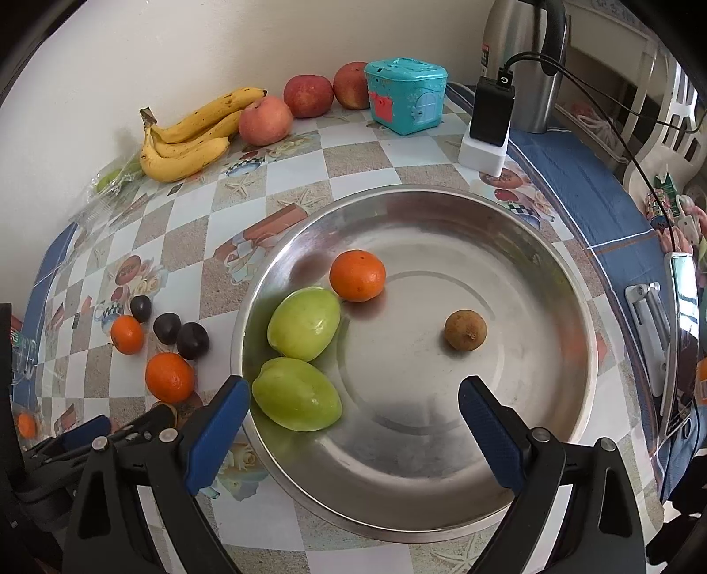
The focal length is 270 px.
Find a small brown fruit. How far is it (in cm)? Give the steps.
Position in the image: (465, 330)
Edges: (465, 309), (465, 352)
Size in the image = 352 - 309 = 43 px
Physical size ≈ 2.6 cm
Depth = focal length · physical size / size in the image = 270 · 2.6 / 43 = 16.3 cm
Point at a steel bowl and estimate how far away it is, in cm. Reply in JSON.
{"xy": [552, 282], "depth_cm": 15.6}
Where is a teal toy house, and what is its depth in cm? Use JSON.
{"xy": [407, 95], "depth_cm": 22.7}
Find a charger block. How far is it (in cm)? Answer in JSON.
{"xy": [486, 128], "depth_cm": 20.4}
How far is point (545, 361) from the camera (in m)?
0.151
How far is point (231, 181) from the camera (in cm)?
27.6
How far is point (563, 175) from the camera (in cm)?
23.3
